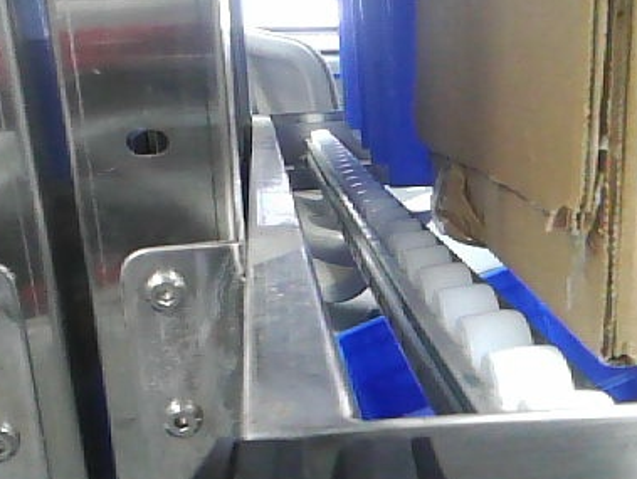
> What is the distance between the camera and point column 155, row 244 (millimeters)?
about 261 mm
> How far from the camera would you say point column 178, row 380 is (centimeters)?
about 27.6 cm
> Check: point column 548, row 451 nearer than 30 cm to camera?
yes
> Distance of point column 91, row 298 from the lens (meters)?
about 0.267 m
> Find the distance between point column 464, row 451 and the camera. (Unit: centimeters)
about 11.0 cm
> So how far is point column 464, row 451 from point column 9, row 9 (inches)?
about 7.1 in
